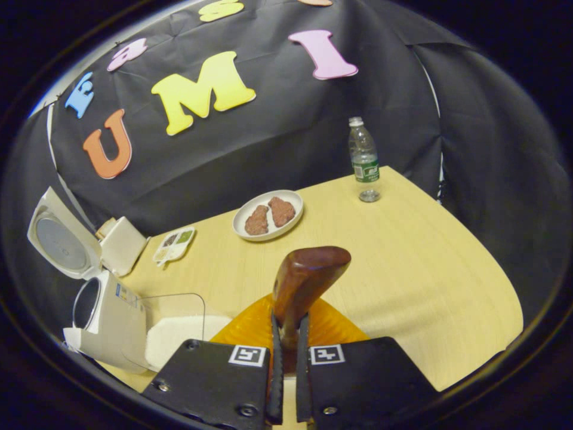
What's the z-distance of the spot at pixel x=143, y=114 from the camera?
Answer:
around 0.477 m
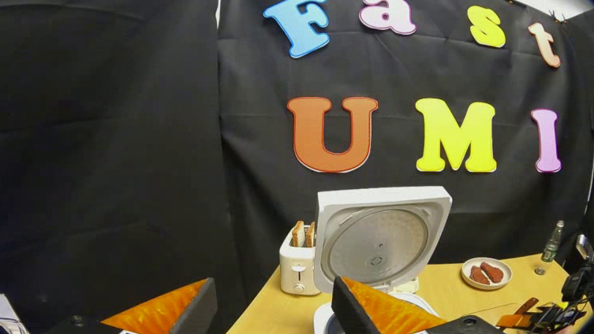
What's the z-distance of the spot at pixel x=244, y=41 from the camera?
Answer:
around 0.841 m
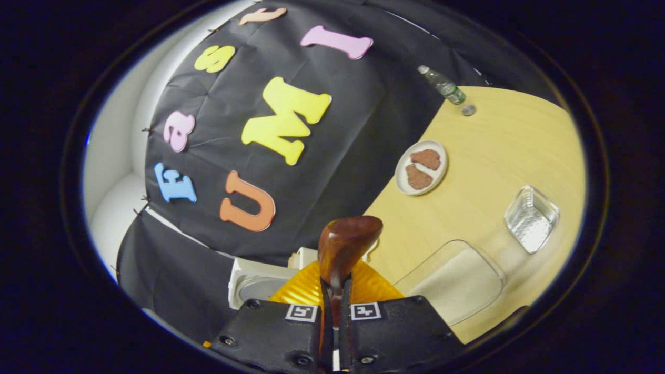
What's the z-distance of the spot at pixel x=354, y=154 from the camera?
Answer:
around 0.663 m
